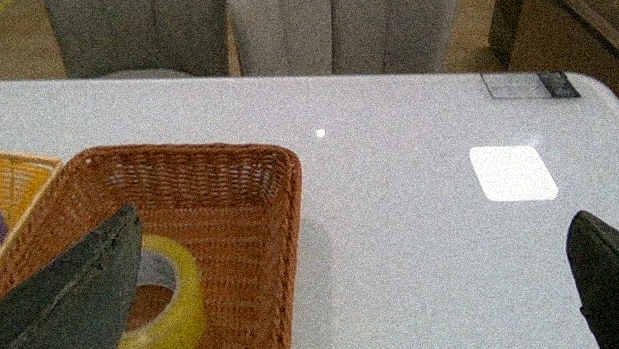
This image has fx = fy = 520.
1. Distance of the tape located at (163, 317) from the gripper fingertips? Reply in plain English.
Close to 32.5 cm.
